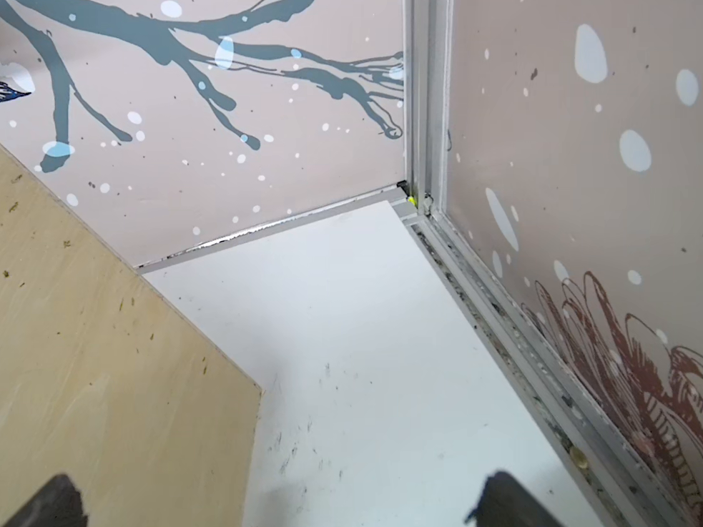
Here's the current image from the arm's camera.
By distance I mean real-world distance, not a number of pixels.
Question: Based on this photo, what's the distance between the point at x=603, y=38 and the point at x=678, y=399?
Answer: 223 mm

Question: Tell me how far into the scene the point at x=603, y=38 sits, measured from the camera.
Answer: 299 mm

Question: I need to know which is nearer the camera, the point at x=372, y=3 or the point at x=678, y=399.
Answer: The point at x=678, y=399

